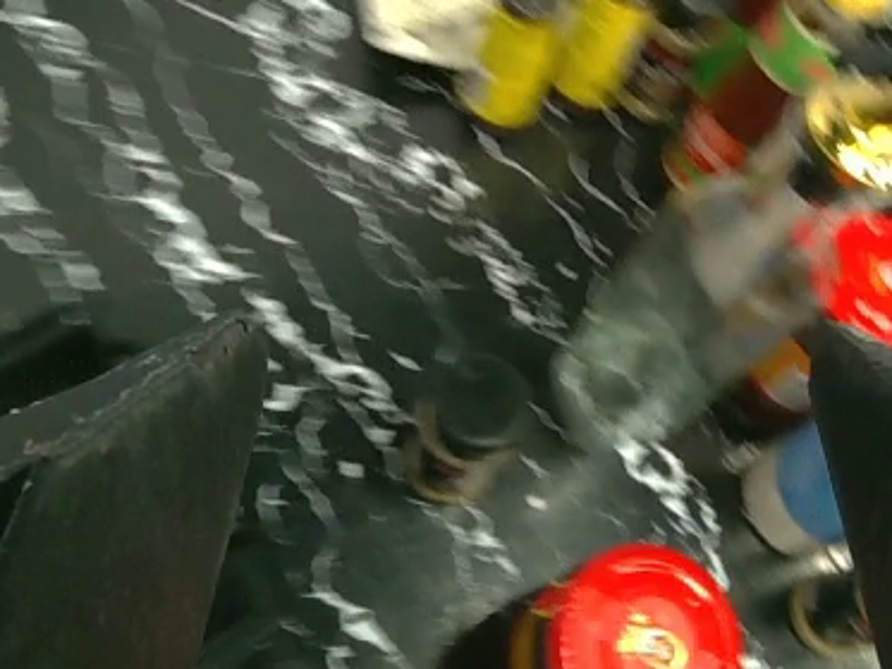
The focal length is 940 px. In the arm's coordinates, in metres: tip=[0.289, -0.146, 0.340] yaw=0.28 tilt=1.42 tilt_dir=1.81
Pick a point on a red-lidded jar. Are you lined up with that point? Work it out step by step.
Red-lidded jar: at (622, 651)
Where the gripper would land if lowered vertically: (394, 623)
Offset right in the image ≈ 0.066 m
Offset up in the image ≈ -0.024 m
Image right, in the arm's axes = (cos(yaw), sin(yaw)) = (cos(0.28), sin(0.28)) = (0.961, 0.276)
Image up, in the arm's axes = (-sin(yaw), cos(yaw)) = (-0.276, 0.961)
Move = offset right · image right + offset up · image up = 0.066 · (0.961, 0.276) + (-0.024) · (-0.276, 0.961) = (0.070, -0.005) m
Goal = tip + move = (0.289, -0.146) + (0.070, -0.005) = (0.359, -0.151) m
Length of the move = √(0.070² + (-0.005)²) = 0.070 m
Lined up (within 0.02 m)? 0.070 ≥ 0.02, so no
